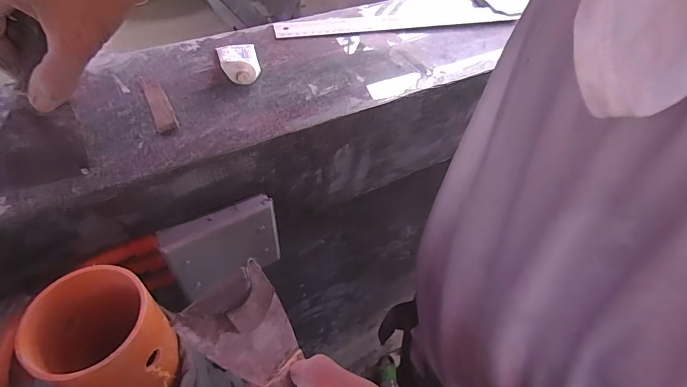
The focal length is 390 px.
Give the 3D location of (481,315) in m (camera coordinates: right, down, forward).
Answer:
(0.111, 0.097, 0.311)

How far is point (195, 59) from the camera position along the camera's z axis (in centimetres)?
46.3

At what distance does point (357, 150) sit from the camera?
454mm

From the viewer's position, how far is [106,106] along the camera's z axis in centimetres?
40.1

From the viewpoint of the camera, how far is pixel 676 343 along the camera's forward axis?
0.567 feet

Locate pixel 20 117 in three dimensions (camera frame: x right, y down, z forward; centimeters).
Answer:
(-23.1, -5.5, 27.9)

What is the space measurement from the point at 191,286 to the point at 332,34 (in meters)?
0.362

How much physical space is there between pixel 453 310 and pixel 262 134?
0.788 feet

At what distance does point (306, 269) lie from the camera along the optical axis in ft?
2.226

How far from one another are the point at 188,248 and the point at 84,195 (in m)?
0.102

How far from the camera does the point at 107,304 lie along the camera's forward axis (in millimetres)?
290

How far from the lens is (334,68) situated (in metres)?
0.467

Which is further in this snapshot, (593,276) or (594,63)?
(593,276)

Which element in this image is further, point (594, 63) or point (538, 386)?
point (538, 386)

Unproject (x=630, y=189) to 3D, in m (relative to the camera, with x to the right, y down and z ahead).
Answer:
(0.130, -0.002, 0.176)

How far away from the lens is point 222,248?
41.8 centimetres

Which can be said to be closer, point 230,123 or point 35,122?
point 35,122

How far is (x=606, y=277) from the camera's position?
199mm

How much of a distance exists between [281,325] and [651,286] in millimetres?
227

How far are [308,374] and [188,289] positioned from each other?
0.239m

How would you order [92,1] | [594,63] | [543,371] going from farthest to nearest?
[543,371], [92,1], [594,63]

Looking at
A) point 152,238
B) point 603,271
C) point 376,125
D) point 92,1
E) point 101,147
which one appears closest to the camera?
point 603,271

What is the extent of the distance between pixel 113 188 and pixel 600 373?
36.9 centimetres
